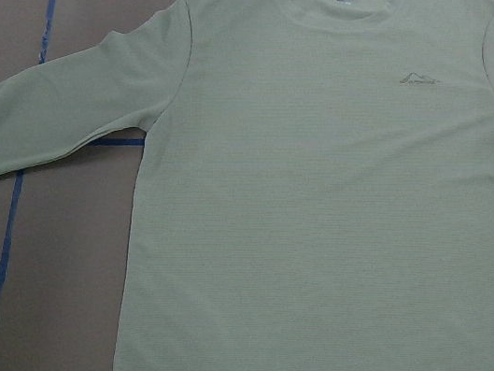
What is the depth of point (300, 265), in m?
0.832
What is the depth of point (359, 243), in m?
0.847
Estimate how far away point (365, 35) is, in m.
0.960
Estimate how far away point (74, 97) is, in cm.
91.9
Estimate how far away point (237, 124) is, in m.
0.904
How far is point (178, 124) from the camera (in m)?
0.901
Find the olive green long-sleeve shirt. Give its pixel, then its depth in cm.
(333, 235), 85.2 cm
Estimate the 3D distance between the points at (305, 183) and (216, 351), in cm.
24.8
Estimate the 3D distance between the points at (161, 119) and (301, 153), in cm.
19.9
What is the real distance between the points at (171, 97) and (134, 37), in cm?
11.8
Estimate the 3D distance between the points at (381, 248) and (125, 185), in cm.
35.1
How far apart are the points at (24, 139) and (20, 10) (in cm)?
22.3
